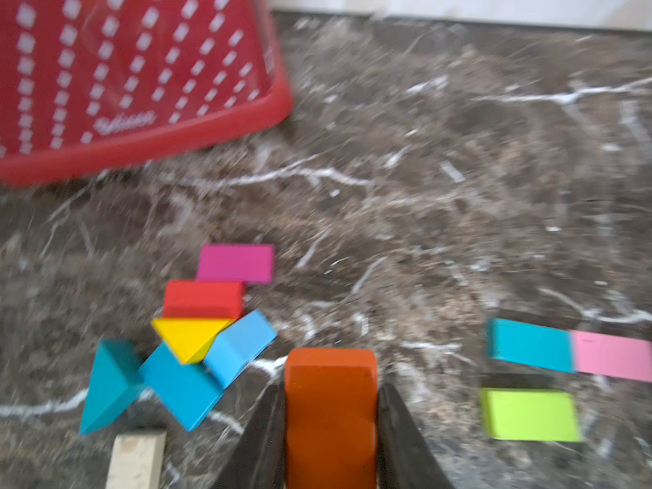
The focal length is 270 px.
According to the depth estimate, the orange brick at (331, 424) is 82 mm from the camera.
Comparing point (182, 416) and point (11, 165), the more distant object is point (11, 165).
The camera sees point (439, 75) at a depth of 304 mm.
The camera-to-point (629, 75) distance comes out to 304 mm.
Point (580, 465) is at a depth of 202 mm.
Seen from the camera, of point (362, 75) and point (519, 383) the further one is point (362, 75).
